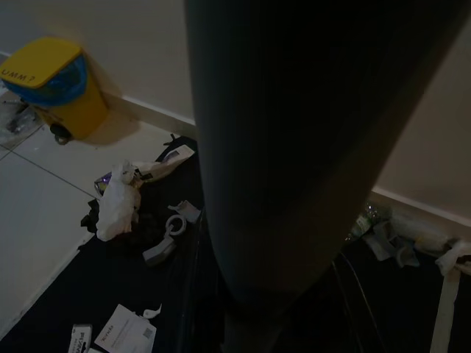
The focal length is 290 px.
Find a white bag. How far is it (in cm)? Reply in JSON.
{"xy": [120, 202], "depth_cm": 59.6}
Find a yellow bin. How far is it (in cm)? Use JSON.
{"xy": [46, 73], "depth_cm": 70.4}
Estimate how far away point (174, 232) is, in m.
0.63
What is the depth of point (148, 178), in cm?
69.9
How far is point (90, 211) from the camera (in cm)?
63.7
